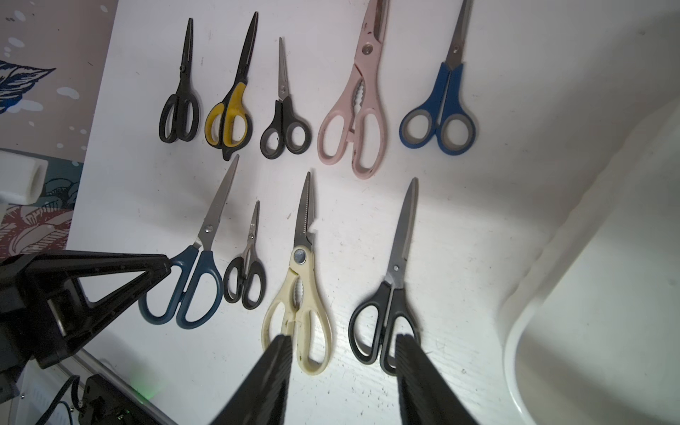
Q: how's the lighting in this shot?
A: a bit dim, with soft shadows
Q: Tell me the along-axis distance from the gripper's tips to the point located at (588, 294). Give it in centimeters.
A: approximately 7.3 cm
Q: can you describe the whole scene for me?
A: nine pairs of scissors are laid out in two rough rows on a white surface, with handles in black, blue, pink, cream and black-and-yellow. a big white container sits on the right, and patterned material shows at the upper left. black gripper parts poke in from the left and the bottom edge.
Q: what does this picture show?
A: it shows an assortment of scissors spread out on a white surface beside a white container, with parts of a black gripper in view.
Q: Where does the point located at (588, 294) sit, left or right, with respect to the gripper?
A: right
